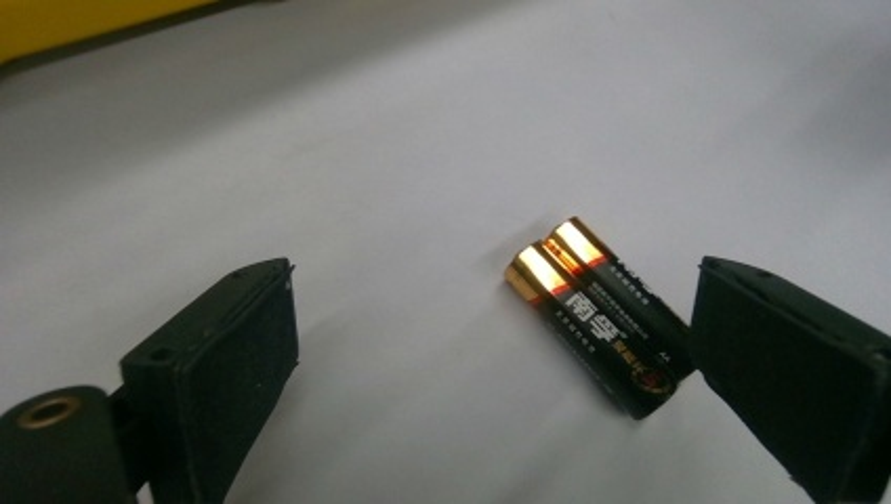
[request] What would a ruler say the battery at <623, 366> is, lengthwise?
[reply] 49 mm
